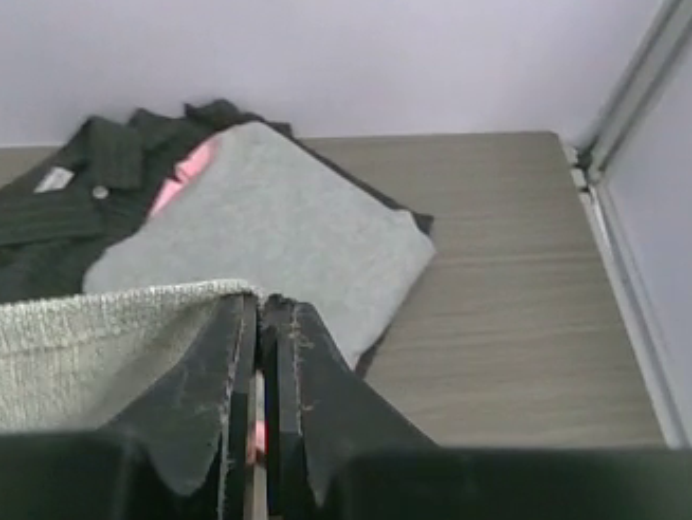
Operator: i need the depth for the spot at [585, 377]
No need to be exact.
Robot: ~71 centimetres
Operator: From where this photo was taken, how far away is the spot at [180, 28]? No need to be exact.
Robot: ~67 centimetres
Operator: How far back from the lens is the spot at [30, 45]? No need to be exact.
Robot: ~66 centimetres
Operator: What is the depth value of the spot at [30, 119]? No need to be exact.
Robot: ~73 centimetres
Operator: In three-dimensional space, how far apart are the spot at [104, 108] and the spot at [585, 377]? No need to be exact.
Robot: ~48 centimetres
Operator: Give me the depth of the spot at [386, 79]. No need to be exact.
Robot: ~76 centimetres
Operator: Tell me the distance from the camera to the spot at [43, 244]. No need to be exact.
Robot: ~69 centimetres
